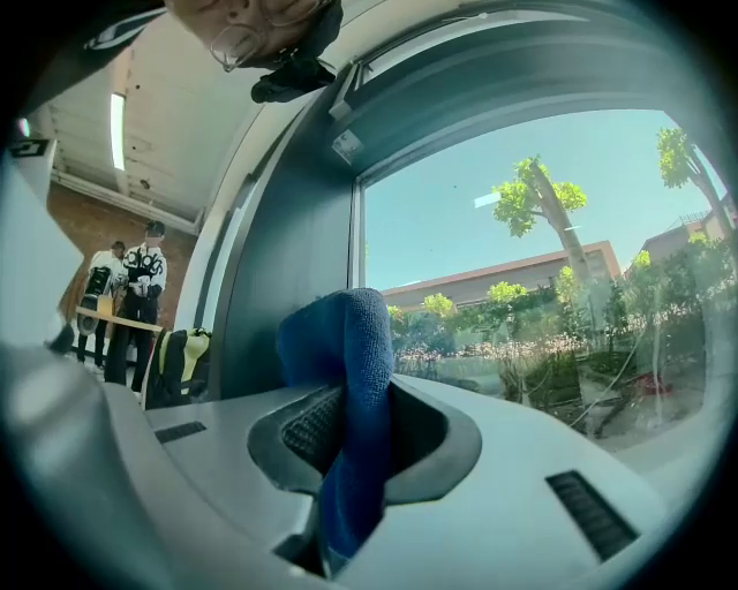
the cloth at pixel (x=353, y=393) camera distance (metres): 0.085
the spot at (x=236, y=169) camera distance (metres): 1.534
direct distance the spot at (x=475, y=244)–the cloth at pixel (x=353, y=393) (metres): 0.183
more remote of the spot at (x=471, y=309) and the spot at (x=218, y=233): spot at (x=218, y=233)
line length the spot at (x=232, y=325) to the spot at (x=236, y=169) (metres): 2.556
